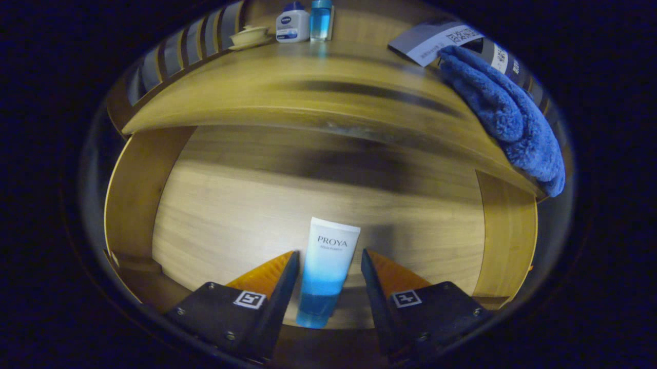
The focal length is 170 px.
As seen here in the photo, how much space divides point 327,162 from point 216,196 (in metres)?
0.148

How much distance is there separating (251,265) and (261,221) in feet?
0.191

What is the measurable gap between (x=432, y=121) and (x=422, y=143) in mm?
21

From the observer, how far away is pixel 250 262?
150 mm

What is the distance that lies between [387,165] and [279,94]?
0.519ft

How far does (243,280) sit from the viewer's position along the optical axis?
0.291ft

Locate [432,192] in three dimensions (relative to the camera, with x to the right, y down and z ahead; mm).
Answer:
(126, 1, 187)

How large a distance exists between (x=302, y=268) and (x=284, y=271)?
46 mm

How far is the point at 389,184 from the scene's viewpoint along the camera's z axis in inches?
7.41

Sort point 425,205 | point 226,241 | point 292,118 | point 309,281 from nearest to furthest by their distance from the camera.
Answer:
point 292,118 → point 309,281 → point 226,241 → point 425,205

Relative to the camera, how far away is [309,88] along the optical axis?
78 millimetres

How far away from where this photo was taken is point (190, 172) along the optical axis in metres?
0.181

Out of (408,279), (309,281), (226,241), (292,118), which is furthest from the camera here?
(226,241)

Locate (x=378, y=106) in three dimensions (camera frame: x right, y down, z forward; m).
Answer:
(0.023, -0.050, 0.074)

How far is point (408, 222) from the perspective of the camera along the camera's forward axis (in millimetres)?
173

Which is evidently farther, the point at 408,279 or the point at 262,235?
the point at 262,235

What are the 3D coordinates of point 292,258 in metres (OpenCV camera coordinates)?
(-0.037, 0.069, 0.137)

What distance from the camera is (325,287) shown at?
5.04 inches

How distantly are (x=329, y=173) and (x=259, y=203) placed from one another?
3.47 inches

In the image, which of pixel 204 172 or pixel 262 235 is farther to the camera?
pixel 204 172

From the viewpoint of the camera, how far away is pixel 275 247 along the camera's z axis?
0.519 feet

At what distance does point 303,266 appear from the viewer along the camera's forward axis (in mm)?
153

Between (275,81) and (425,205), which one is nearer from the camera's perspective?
(275,81)
